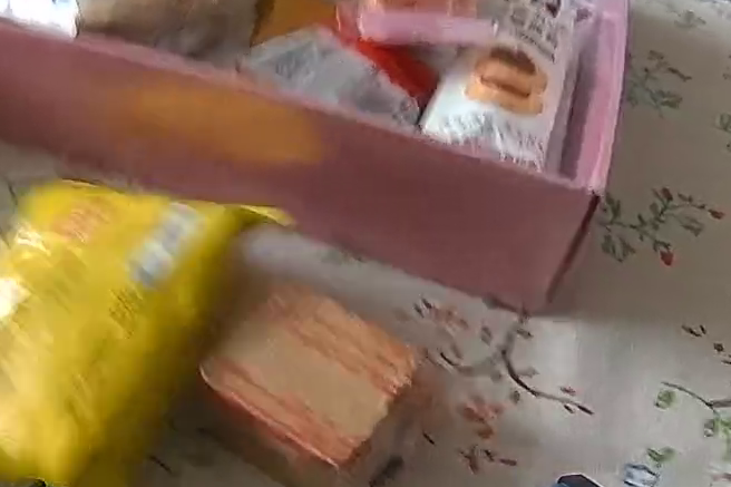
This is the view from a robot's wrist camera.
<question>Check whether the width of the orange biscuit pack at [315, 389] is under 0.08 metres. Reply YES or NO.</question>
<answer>YES</answer>
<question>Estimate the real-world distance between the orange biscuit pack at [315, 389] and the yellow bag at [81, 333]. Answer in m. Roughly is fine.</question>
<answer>about 0.05 metres</answer>
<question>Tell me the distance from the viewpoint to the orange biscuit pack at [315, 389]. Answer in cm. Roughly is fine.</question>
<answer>about 17 centimetres</answer>
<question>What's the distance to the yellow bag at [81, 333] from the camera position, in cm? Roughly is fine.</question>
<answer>about 16 centimetres</answer>
